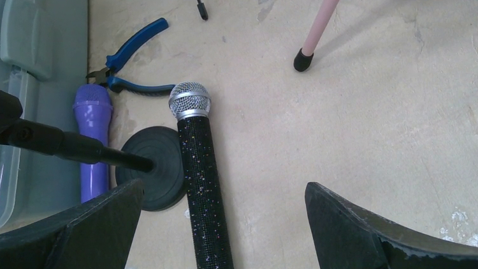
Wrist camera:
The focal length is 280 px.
If the purple plastic microphone at <92, 107> and the cylindrical glitter-black microphone at <189, 101> swapped places, on which side of the purple plastic microphone at <92, 107> would the cylindrical glitter-black microphone at <189, 101> then be in the image, left or right?
Answer: Left
If a gripper meant to grasp the rightmost of the purple plastic microphone at <92, 107> or the cylindrical glitter-black microphone at <189, 101> in the image slipped onto the other one, which did it end up grasping?
Answer: The purple plastic microphone
